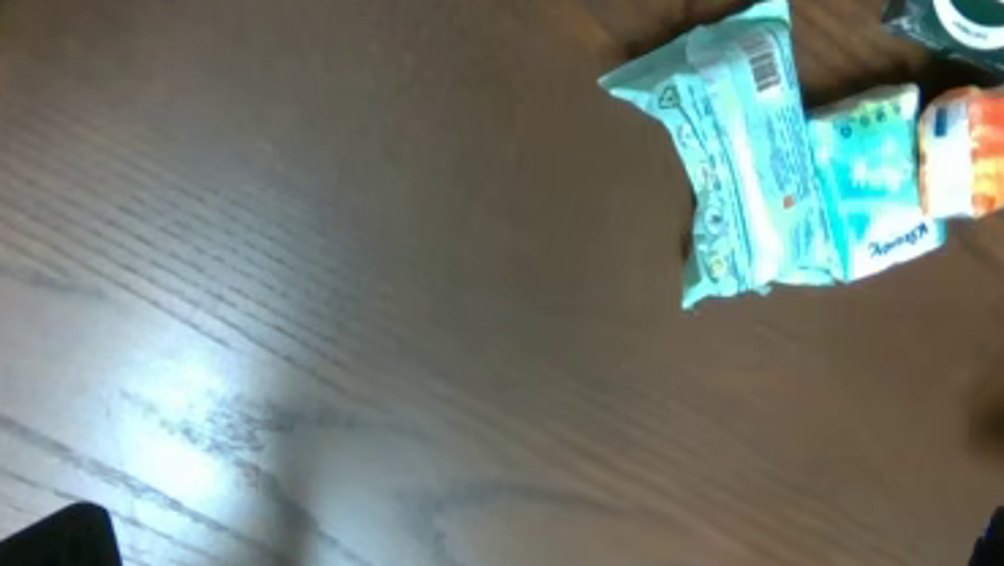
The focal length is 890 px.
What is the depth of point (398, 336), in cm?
37.8
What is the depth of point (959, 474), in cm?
44.5
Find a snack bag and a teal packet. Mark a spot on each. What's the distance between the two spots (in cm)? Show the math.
Snack bag: at (983, 123), depth: about 35.6 cm
Teal packet: at (716, 82), depth: about 34.5 cm
Offset across the image: about 11.1 cm
Depth offset = 35.6 - 34.5 = 1.1 cm
Total distance = sqrt(offset across the image^2 + depth offset^2) = sqrt(11.1^2 + 1.1^2) = 11.2 cm
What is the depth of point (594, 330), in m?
0.394
